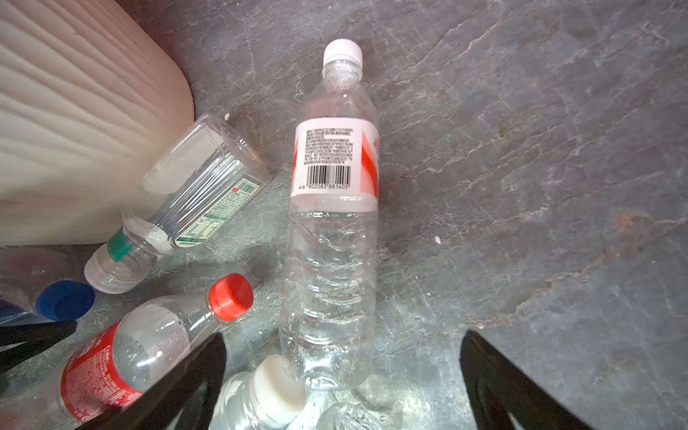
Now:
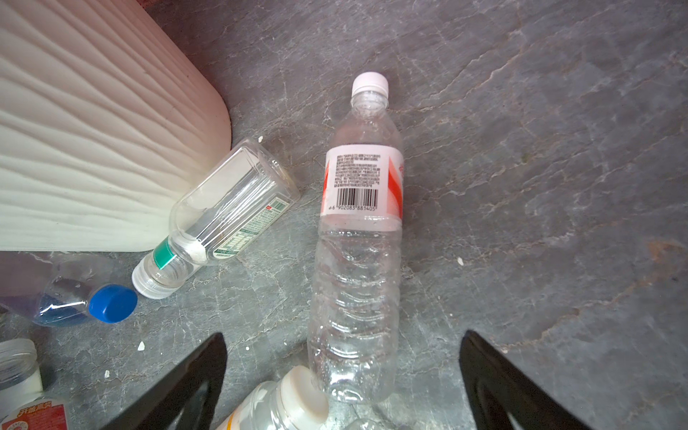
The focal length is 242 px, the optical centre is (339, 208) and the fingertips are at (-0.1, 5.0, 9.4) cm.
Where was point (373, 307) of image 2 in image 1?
[349, 291]
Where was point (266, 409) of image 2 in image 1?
[239, 402]
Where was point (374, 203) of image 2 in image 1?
[347, 180]
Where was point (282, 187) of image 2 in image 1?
[251, 168]
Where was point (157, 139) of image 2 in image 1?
[100, 114]
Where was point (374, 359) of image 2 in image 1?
[351, 343]
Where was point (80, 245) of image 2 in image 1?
[17, 239]
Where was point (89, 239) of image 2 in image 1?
[26, 231]
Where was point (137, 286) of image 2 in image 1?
[92, 281]
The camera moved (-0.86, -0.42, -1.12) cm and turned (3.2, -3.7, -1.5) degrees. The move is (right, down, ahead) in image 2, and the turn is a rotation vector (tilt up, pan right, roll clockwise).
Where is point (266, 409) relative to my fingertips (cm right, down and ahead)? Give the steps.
Match in image 1: (239, 402)
Lens distortion: small
Without the rotation = (239, 402) rotated by (-3.2, 3.7, 1.5) degrees = (247, 417)
Parallax in x = 247 - 266 = -19 px
Pixels from centre = 247 - 339 = -92 px
Depth = (focal length * move right - pixels from centre * move ahead) / parallax = (242 * (-0.86) - (-92) * (-1.12)) / (-19) = (-208.12 - 103.04) / (-19) = -311.16 / (-19) = 16.4 cm
Right of the camera ≈ -5.0 cm
Down from the camera ≈ 12.8 cm
Offset = (right, down, depth) - fingertips = (-5.0, 12.8, 16.4) - (-0.1, 5.0, 9.4) = (-4.9, 7.8, 7.0) cm
Between the fingers? no
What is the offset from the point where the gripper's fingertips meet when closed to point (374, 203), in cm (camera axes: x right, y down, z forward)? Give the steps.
Match in image 1: (347, 180)
Lens distortion: small
Without the rotation = (347, 180) rotated by (-3.2, 3.7, 1.5) degrees = (363, 194)
Parallax in x = 363 - 374 = -11 px
Pixels from centre = 363 - 339 = 24 px
Depth = (focal length * move right - pixels from centre * move ahead) / parallax = (242 * (-0.86) - 24 * (-1.12)) / (-11) = (-208.12 - (-26.88)) / (-11) = -181.24 / (-11) = 16.5 cm
Right of the camera = (x - centre x) * depth / focal length = (374 - 339) * 16.5 / 242 = 2.4 cm
Down from the camera = (y - centre y) * depth / focal length = (203 - 208) * 16.5 / 242 = -0.3 cm
Offset = (right, down, depth) - fingertips = (2.4, -0.3, 16.5) - (-0.1, 5.0, 9.4) = (2.5, -5.3, 7.1) cm
Between the fingers? no
